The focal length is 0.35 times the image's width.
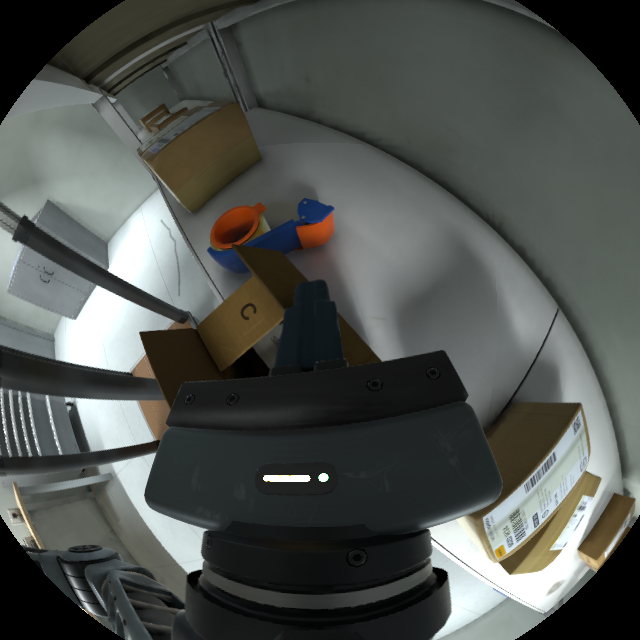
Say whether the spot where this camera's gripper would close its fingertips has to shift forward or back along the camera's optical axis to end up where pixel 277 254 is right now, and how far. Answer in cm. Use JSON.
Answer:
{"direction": "forward", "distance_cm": 6.3}

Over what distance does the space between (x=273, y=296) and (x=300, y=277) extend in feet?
0.193

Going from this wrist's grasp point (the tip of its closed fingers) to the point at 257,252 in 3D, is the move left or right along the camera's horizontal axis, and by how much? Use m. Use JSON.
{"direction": "left", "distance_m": 0.052}

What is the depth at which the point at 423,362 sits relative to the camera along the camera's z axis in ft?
0.206

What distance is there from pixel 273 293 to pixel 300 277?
0.186 feet

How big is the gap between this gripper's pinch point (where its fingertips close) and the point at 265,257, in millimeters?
74

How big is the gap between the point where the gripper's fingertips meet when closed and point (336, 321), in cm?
5.2

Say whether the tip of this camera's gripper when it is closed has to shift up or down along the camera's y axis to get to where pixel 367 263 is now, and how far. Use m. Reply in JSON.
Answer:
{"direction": "up", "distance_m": 0.070}

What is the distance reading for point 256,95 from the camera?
1.715 feet

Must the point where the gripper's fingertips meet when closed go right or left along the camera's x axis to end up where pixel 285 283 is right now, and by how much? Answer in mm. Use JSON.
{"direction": "left", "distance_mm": 24}

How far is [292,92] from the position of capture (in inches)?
16.53

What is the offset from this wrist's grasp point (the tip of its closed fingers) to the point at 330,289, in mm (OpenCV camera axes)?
(19, -29, 168)

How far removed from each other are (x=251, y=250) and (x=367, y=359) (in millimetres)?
135

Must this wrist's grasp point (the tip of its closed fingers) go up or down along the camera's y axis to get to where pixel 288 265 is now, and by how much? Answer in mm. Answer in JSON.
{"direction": "up", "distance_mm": 38}

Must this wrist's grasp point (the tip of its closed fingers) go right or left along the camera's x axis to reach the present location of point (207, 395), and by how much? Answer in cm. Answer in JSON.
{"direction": "left", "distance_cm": 3.4}

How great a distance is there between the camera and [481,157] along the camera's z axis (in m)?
0.241

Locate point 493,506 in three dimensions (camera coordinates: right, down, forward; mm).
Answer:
(152, 164, 106)

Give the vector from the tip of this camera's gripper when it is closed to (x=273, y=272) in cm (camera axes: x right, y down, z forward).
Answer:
(-3.5, -2.5, 2.9)

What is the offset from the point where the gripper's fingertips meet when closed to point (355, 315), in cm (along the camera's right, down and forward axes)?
(5.2, 0.8, 15.3)

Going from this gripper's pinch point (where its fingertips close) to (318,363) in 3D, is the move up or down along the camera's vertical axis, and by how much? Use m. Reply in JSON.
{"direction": "down", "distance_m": 0.030}
